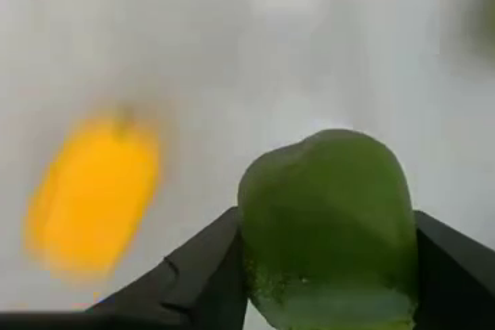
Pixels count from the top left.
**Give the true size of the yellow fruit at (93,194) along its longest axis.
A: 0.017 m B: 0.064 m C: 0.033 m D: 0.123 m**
B

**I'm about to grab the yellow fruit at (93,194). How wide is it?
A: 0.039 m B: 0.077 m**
A

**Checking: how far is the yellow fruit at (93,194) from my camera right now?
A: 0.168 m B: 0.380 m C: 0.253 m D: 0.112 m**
A

